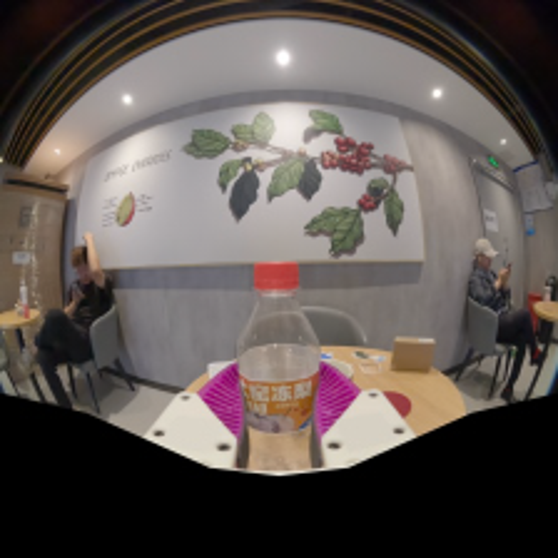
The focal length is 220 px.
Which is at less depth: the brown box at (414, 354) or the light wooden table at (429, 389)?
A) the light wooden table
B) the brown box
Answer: A
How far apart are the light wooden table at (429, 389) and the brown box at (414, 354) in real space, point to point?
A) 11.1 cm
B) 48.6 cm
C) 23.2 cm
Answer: A
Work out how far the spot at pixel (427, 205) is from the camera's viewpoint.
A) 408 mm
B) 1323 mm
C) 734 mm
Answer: B
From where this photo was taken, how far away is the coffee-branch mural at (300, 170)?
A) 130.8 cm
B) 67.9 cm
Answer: A
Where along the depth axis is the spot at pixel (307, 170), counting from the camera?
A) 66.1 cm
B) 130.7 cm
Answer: B
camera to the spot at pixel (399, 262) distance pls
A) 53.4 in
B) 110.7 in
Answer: A
